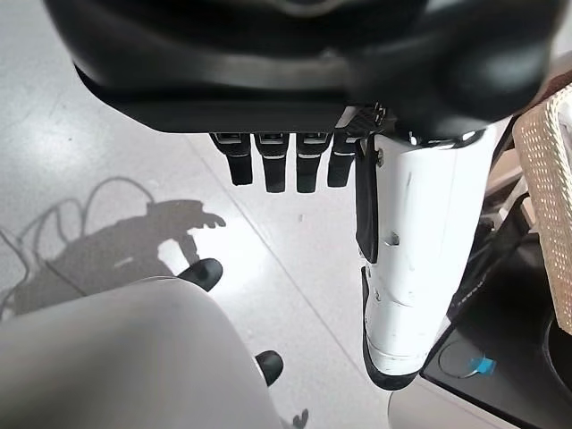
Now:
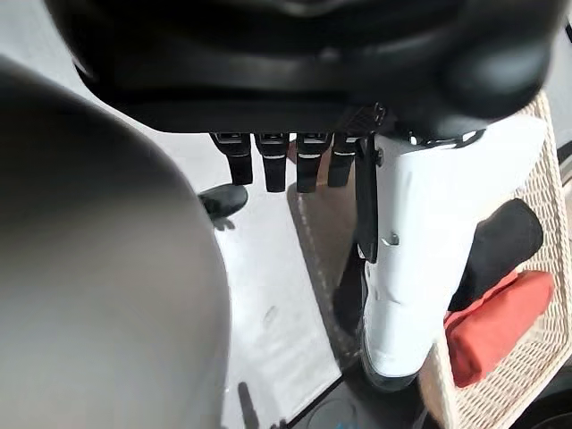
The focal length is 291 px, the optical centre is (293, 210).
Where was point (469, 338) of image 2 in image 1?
out of view
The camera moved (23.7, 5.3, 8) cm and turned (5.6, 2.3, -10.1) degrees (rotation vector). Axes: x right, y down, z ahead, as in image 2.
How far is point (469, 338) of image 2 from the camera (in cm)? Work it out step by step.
Same point in image 1: out of view, so can't triangulate
Depth ≈ 44.3 cm
